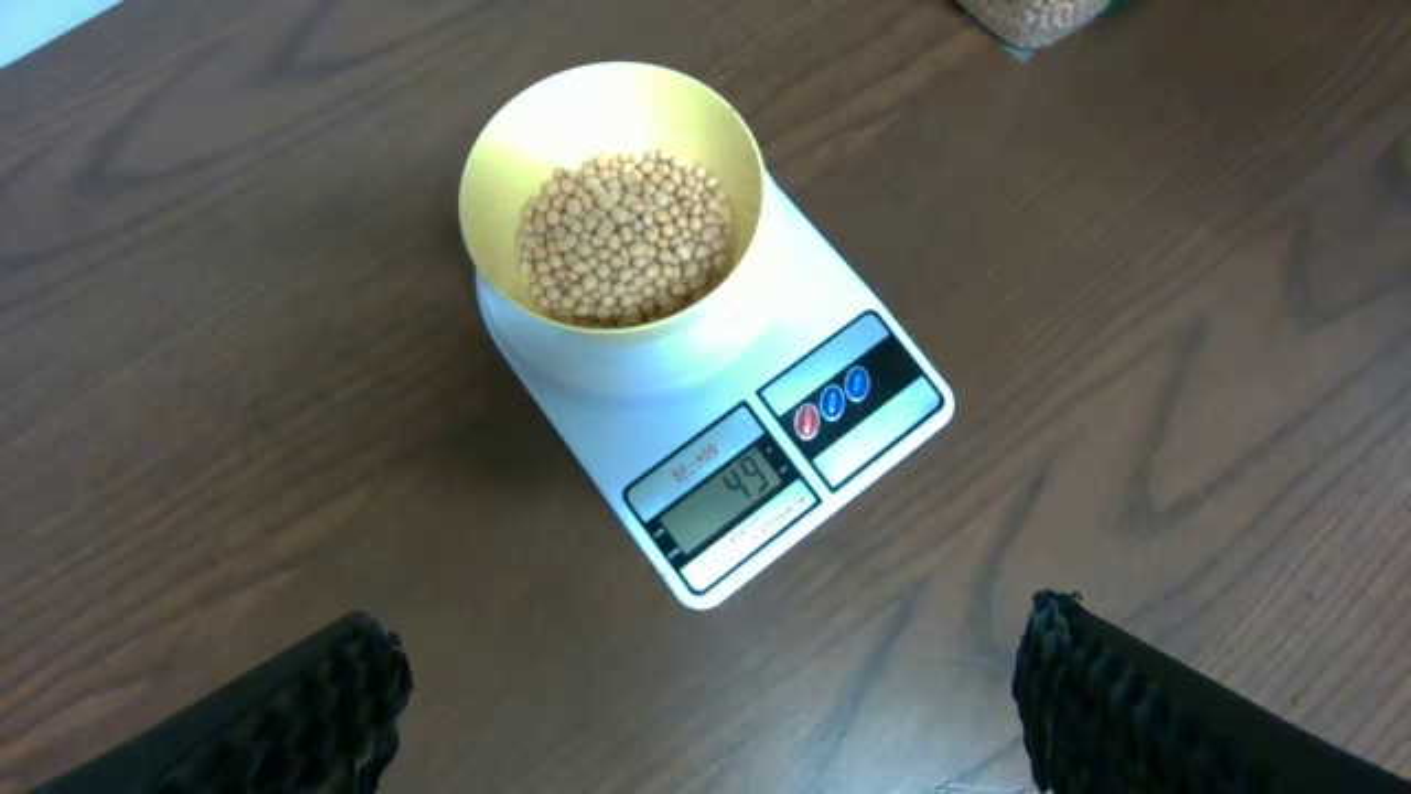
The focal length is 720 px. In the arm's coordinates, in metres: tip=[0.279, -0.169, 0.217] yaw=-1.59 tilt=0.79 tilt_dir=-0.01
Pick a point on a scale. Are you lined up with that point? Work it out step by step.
Scale: at (790, 305)
Going straight down, the gripper lands at: (708, 647)
Offset right in the picture ≈ 0.036 m
Offset up in the picture ≈ 0.149 m
Picture right, in the arm's axes = (cos(yaw), sin(yaw)) = (cos(-1.59), sin(-1.59)) = (-0.019, -1.000)
Picture up, in the arm's axes = (-sin(yaw), cos(yaw)) = (1.000, -0.019)
Move = offset right × picture right + offset up × picture up = 0.036 × (-0.019, -1.000) + 0.149 × (1.000, -0.019) = (0.148, -0.039) m
Target = tip + move = (0.279, -0.169) + (0.148, -0.039) = (0.427, -0.208) m
Distance to move = √(0.148² + (-0.039)²) = 0.153 m
Lined up (within 0.02 m)? 0.153 ≥ 0.02, so no
